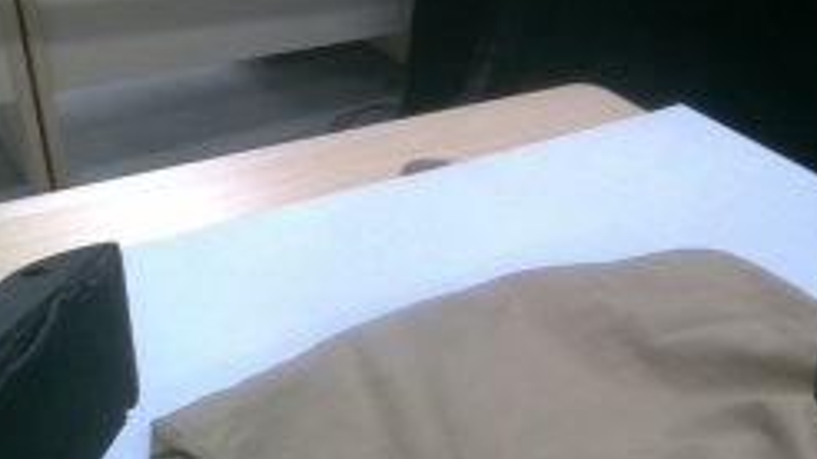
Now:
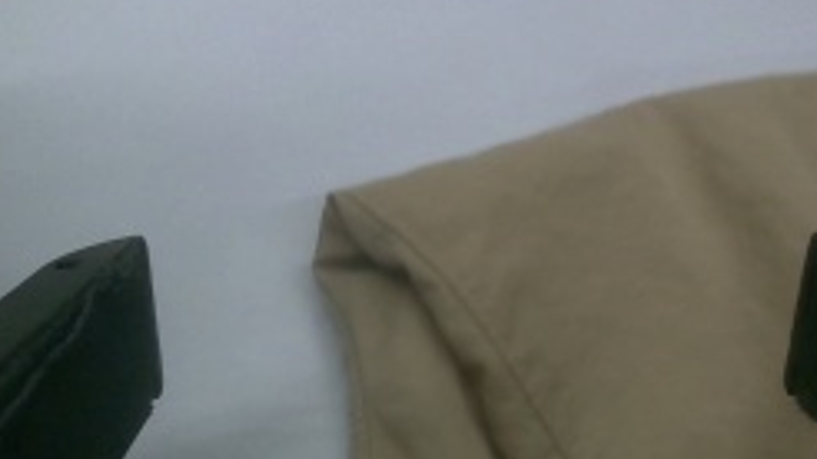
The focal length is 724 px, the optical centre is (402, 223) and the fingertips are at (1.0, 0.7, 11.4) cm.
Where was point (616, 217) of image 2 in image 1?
[312, 403]
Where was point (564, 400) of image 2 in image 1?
out of view
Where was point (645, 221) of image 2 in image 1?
[329, 402]
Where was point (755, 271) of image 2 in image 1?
[385, 418]
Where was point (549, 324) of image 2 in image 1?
out of view
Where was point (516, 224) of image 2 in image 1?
[253, 417]
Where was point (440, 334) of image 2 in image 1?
out of view
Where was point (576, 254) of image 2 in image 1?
[287, 427]
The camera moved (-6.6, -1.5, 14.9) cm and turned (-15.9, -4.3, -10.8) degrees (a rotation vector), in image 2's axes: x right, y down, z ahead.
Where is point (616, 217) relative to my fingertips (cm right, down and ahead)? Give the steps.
In image 1: (312, 403)
Lens distortion: small
Corrected for the turn = (312, 403) rotated by (15.9, 4.3, 10.8) degrees = (356, 185)
Shift in x = 356 − 616 = -260 px
Pixels from centre = 356 − 402 = -46 px
Depth = (focal length × move right − pixels from centre × move ahead) ÷ shift = (724 × (-6.6) − (-46) × 14.9) ÷ (-260) = (-4778.4 − (-685.4)) ÷ (-260) = -4093 ÷ (-260) = 15.7 cm
Right of the camera = (x − centre x) × depth ÷ focal length = (616 − 402) × 15.7 ÷ 724 = 4.6 cm
Down from the camera = (y − centre y) × depth ÷ focal length = (217 − 223) × 15.7 ÷ 724 = -0.1 cm
Offset = (right, down, depth) − fingertips = (4.6, -0.1, 15.7) − (1.0, 0.7, 11.4) = (3.6, -0.8, 4.3) cm
If I closed now, would that point be between the fingertips? no
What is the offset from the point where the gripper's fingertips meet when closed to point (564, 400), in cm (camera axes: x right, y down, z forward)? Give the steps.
In image 1: out of view, so can't triangulate
Estimated depth ≈ 12.9 cm
Right of the camera = (x − centre x) × depth ÷ focal length = (564 − 402) × 12.9 ÷ 724 = 2.9 cm
Down from the camera = (y − centre y) × depth ÷ focal length = (400 − 223) × 12.9 ÷ 724 = 3.2 cm
Offset = (right, down, depth) − fingertips = (2.9, 3.2, 12.9) − (1.0, 0.7, 11.4) = (1.9, 2.5, 1.5) cm
If I closed now, would that point be between the fingertips? no
